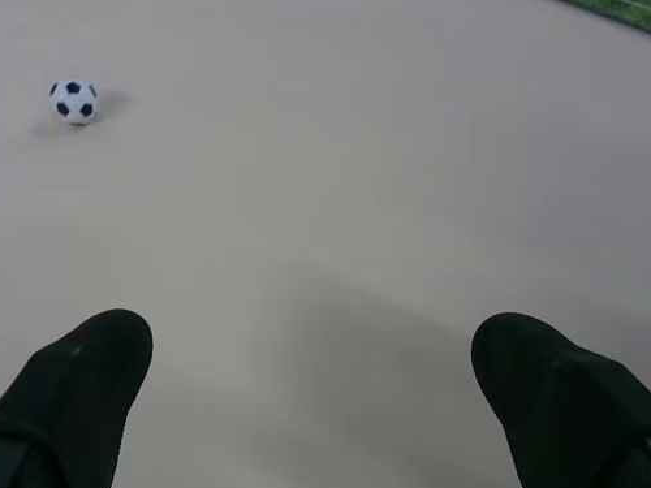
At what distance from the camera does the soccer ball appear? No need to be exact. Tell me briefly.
Roughly 28 cm from the viewpoint.
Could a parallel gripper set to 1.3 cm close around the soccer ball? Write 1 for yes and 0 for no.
0
